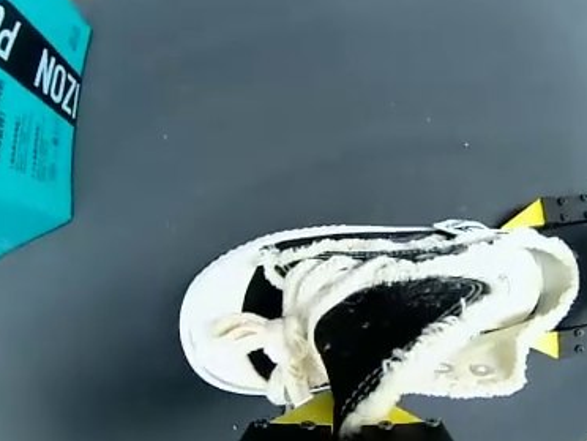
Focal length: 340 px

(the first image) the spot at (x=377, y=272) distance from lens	14.0 centimetres
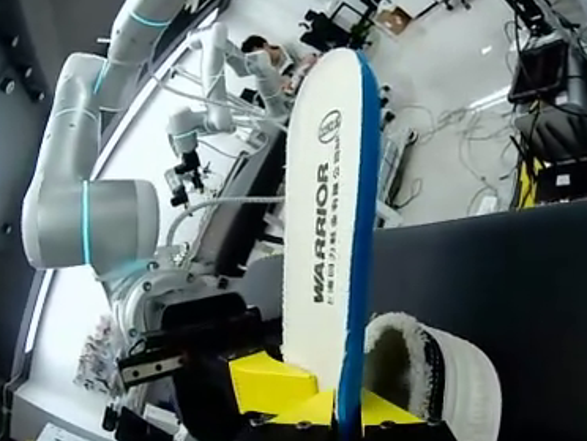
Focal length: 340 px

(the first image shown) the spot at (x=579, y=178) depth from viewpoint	22.5 centimetres
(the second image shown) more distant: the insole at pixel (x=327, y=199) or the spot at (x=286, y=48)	the spot at (x=286, y=48)
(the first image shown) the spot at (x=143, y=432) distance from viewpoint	20.2 centimetres
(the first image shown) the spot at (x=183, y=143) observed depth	24.4 centimetres
